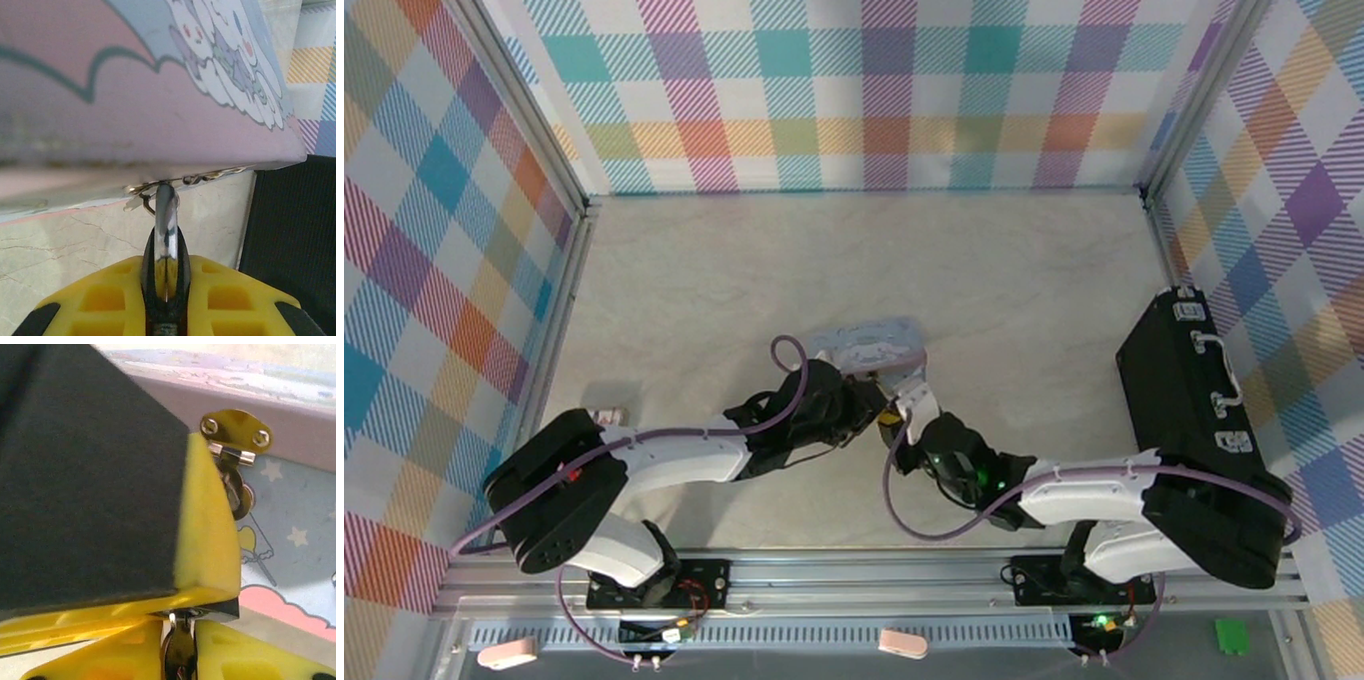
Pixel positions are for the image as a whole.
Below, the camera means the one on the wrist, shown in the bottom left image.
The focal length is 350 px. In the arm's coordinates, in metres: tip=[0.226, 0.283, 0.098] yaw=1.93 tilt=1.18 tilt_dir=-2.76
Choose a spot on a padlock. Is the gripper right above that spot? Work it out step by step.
Padlock: pixel (226, 610)
Spot straight below the gripper: (178, 638)
Error right in the image ≈ 0.012 m
Error up in the image ≈ 0.002 m
Image right, in the arm's axes = (cos(yaw), sin(yaw)) = (cos(1.93), sin(1.93)) = (-0.352, 0.936)
Image up, in the arm's axes = (-sin(yaw), cos(yaw)) = (-0.936, -0.352)
Move = error right * image right + error up * image up = 0.012 * (-0.352, 0.936) + 0.002 * (-0.936, -0.352) = (-0.006, 0.011) m
New position = tip + move = (0.226, 0.283) + (-0.006, 0.011) = (0.220, 0.294) m
Length of the move = sqrt((-0.006)^2 + 0.011^2) = 0.013 m
Lined up (within 0.02 m)? 0.013 < 0.02, so yes
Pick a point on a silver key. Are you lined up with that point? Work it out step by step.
Silver key: pixel (178, 663)
Spot straight below the gripper: (178, 638)
Error right in the image ≈ 0.001 m
Error up in the image ≈ -0.009 m
Image right, in the arm's axes = (cos(yaw), sin(yaw)) = (cos(1.93), sin(1.93)) = (-0.352, 0.936)
Image up, in the arm's axes = (-sin(yaw), cos(yaw)) = (-0.936, -0.352)
Move = error right * image right + error up * image up = 0.001 * (-0.352, 0.936) + (-0.009) * (-0.936, -0.352) = (0.008, 0.004) m
New position = tip + move = (0.226, 0.283) + (0.008, 0.004) = (0.234, 0.287) m
Length of the move = sqrt(0.008^2 + 0.004^2) = 0.009 m
Lined up (within 0.02 m)? 0.009 < 0.02, so yes
